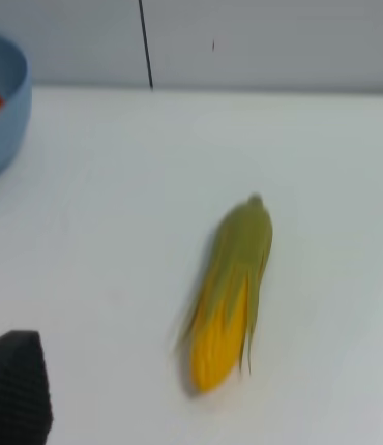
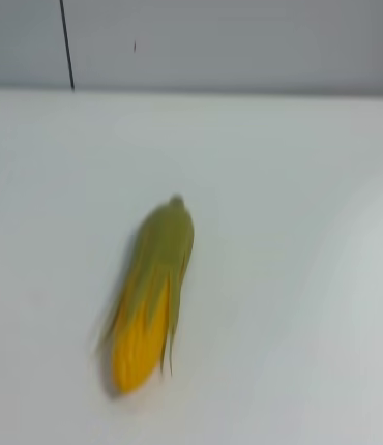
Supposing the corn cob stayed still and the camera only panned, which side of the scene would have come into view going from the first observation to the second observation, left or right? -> right
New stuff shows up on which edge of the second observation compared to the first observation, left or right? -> right
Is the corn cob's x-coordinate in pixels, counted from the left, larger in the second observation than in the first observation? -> no
